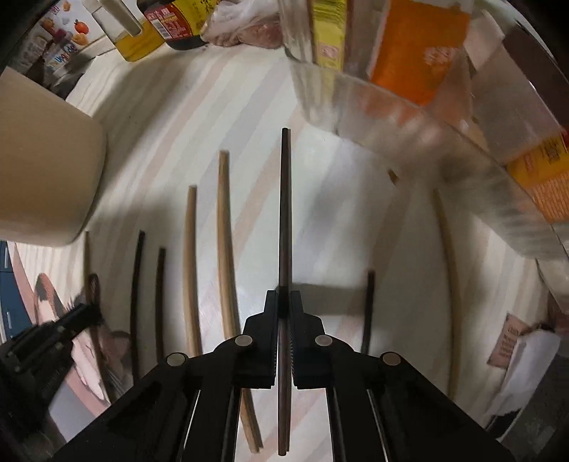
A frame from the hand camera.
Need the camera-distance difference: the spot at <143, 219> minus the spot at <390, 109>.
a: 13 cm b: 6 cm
b
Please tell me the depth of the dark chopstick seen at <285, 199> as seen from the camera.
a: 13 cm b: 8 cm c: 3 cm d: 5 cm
a
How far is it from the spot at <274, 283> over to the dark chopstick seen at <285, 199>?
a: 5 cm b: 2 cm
a
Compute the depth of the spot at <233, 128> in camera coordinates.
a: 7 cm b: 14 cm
b
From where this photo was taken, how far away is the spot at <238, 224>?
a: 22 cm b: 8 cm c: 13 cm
c
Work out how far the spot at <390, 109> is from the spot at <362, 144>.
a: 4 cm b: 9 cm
a
